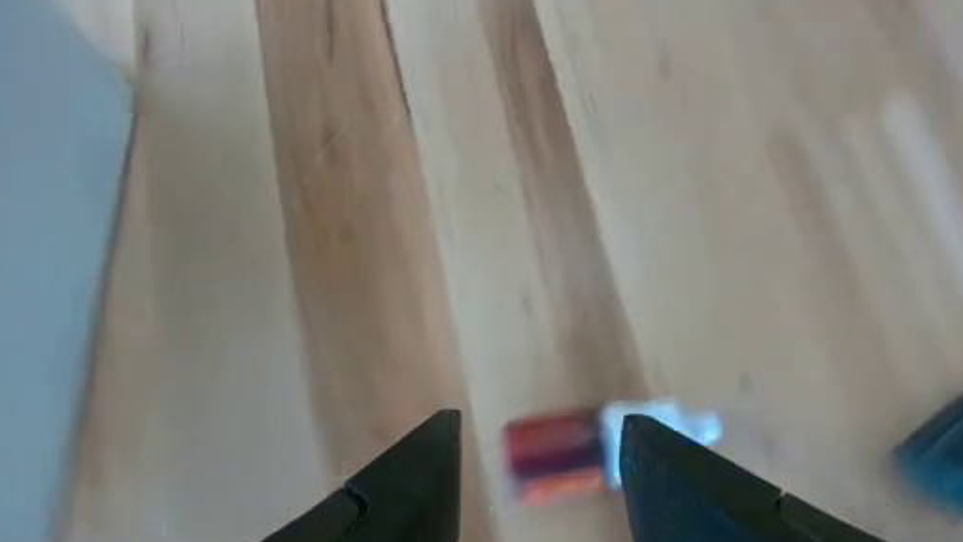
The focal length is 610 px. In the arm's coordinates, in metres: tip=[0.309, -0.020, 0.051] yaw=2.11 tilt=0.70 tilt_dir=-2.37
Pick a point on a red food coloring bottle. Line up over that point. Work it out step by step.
Red food coloring bottle: pixel (554, 452)
Spot straight below the gripper: (573, 472)
Offset right in the picture: about -0.005 m
Offset up in the picture: about 0.005 m
Picture right, in the arm's axes = (cos(yaw), sin(yaw)) = (cos(2.11), sin(2.11)) = (-0.513, 0.858)
Picture up, in the arm's axes = (-sin(yaw), cos(yaw)) = (-0.858, -0.513)
Move = offset right * picture right + offset up * picture up = -0.005 * (-0.513, 0.858) + 0.005 * (-0.858, -0.513) = (-0.002, -0.007) m
Goal = tip + move = (0.309, -0.020) + (-0.002, -0.007) = (0.307, -0.027) m
Distance to move = sqrt((-0.002)^2 + (-0.007)^2) = 0.007 m
Lined up already (within 0.02 m)? 0.007 < 0.02, so yes
